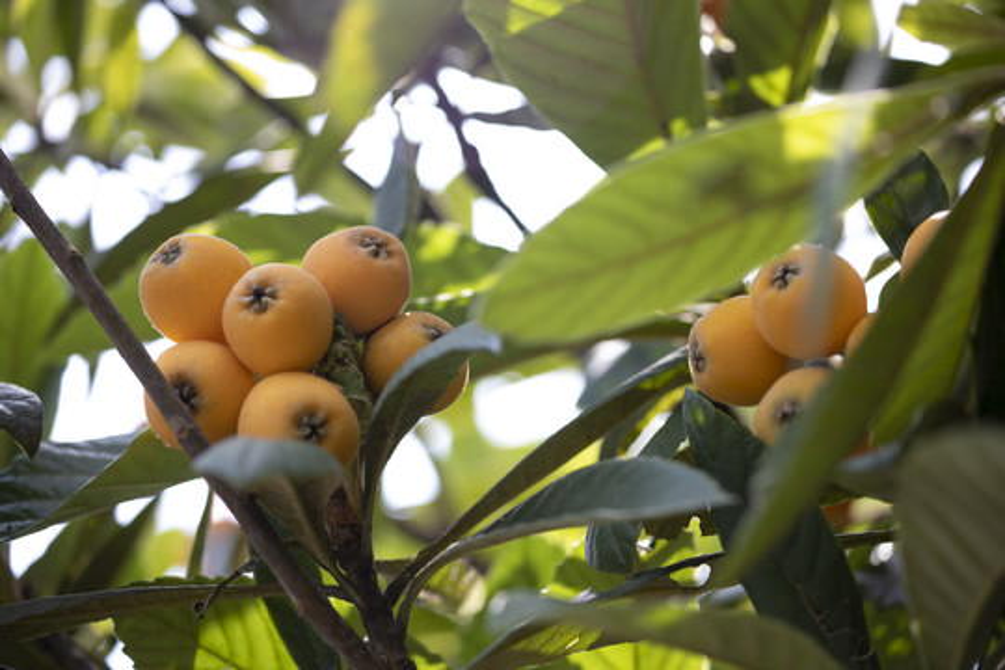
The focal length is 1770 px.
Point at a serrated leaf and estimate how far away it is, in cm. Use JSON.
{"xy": [561, 451], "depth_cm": 63.4}
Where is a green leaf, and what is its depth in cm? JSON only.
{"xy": [592, 507], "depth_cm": 52.7}
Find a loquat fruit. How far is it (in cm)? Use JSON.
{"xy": [302, 414], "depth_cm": 55.4}
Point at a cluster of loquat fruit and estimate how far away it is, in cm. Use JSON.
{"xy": [281, 334], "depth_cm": 57.2}
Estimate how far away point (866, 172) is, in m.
0.491
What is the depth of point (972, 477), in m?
0.455
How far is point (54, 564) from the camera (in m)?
0.830
